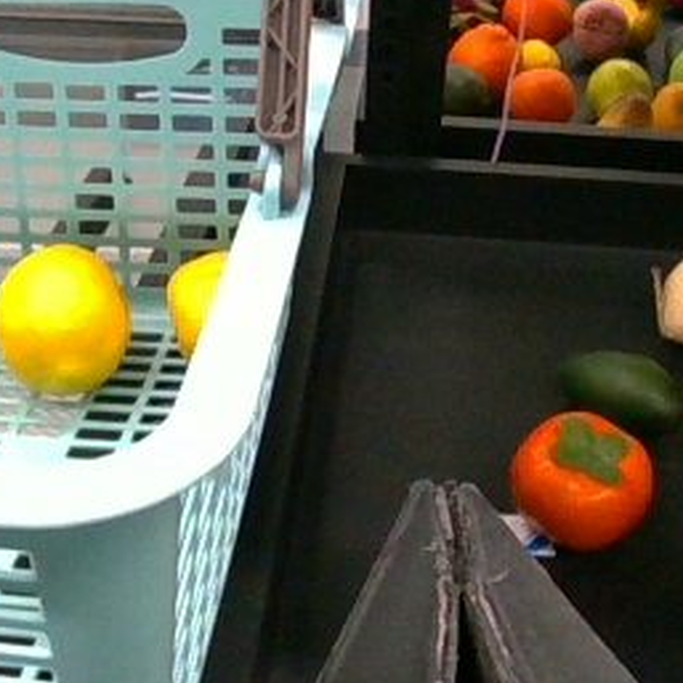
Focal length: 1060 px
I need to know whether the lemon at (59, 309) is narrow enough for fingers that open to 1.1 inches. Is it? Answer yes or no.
no

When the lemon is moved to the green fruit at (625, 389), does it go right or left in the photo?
right

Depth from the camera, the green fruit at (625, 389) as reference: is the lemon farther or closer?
closer

